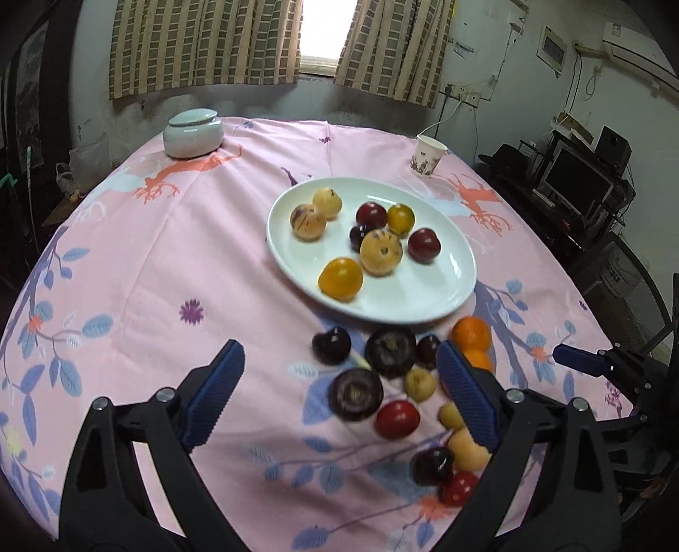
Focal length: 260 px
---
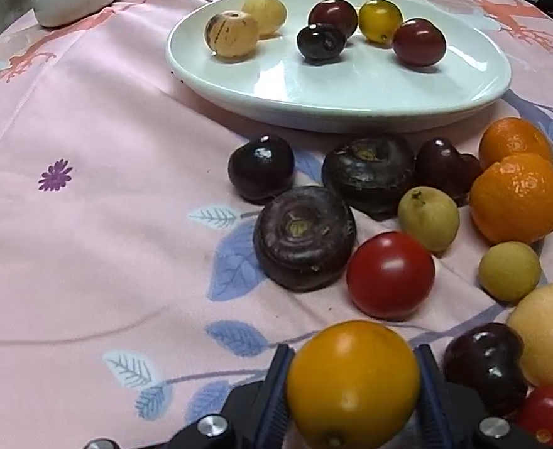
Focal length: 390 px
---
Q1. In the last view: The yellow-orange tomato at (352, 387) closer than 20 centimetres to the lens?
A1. Yep

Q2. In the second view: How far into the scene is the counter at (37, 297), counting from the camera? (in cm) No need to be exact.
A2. 15 centimetres

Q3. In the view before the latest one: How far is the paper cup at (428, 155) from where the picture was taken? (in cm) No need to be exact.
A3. 49 centimetres

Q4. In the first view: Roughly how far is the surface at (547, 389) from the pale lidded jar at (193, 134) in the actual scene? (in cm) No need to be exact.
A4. 69 centimetres

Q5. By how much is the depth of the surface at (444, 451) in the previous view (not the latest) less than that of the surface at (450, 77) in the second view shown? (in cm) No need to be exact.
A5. 12 centimetres

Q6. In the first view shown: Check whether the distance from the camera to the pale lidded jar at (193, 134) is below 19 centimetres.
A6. Nope

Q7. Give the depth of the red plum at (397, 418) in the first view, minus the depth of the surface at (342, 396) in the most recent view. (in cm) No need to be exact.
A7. 8 centimetres

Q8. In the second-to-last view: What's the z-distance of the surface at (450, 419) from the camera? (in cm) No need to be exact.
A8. 17 centimetres

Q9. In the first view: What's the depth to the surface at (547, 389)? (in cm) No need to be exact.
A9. 21 centimetres

